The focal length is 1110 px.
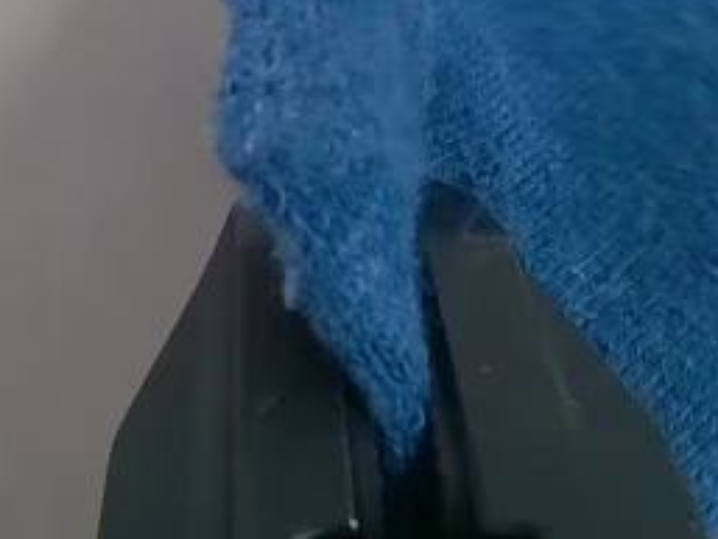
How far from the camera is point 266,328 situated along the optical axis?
67mm

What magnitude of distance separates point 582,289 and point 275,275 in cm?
3.8

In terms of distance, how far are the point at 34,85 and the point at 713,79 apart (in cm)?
7.0

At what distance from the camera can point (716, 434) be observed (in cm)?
10.0

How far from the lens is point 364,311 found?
0.215ft

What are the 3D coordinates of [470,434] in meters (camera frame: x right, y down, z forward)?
(0.006, 0.009, 0.064)

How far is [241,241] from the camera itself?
7.2 centimetres

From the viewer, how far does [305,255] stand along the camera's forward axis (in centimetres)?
6.5

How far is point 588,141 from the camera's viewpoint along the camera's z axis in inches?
4.20

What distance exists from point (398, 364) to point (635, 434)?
14mm

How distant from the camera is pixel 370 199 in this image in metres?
0.067

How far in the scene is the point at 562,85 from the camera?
108 mm

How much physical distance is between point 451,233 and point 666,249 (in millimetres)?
36

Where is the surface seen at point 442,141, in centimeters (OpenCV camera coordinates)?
(0.7, -1.1, 9.5)

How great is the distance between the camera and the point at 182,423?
6.2 cm

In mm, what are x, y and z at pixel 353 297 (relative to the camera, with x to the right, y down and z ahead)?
(0, 2, 65)
